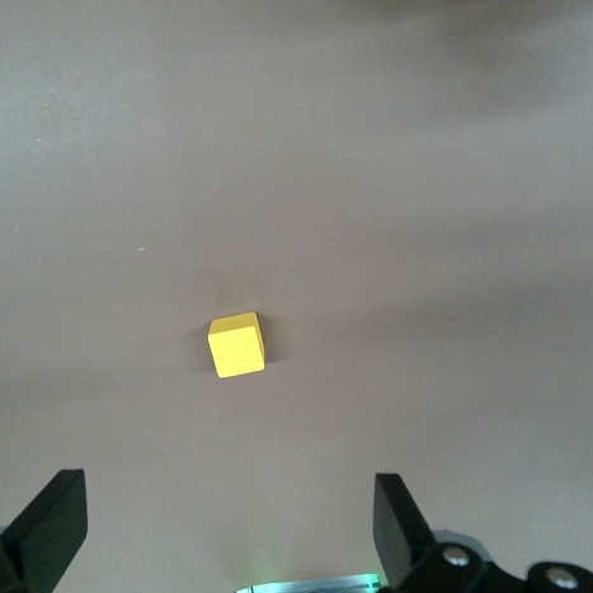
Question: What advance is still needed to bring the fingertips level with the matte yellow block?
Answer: 33.3 cm

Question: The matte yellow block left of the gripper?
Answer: Yes

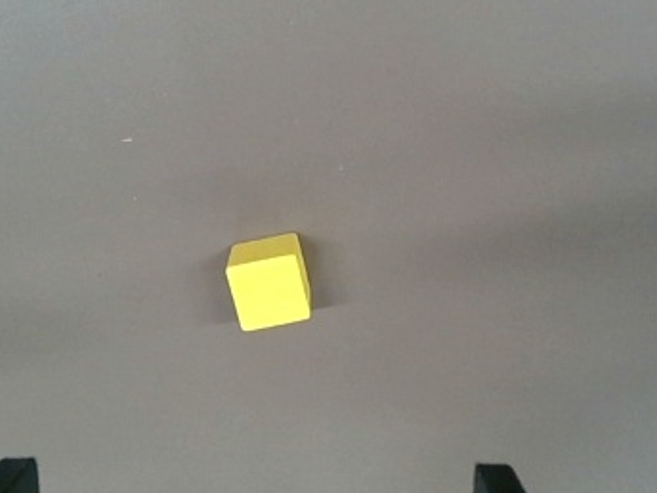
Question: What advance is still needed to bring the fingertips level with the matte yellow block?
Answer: 33.8 cm

